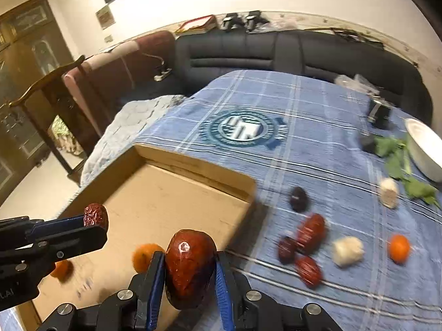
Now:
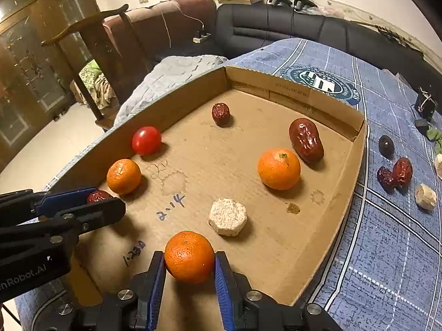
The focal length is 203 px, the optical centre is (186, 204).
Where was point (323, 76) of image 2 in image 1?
[249, 117]
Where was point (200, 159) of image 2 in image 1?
[104, 249]
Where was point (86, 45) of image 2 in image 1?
[50, 102]
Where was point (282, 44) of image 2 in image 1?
[215, 84]
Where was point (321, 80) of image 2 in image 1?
[243, 125]
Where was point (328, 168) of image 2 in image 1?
hidden
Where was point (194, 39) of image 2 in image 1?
[155, 77]
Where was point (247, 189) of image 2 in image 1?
[130, 276]
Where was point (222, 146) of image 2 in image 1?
[121, 235]
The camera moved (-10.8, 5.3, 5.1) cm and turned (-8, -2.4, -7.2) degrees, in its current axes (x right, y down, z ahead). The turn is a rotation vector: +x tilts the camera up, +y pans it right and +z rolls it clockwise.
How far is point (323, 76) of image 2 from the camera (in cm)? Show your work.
In image 1: (249, 117)
Lens distortion: too large to triangulate
Estimated depth ≈ 25.8 cm
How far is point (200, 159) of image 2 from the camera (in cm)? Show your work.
In image 1: (104, 249)
Lens distortion: too large to triangulate
Estimated depth ≈ 18.8 cm
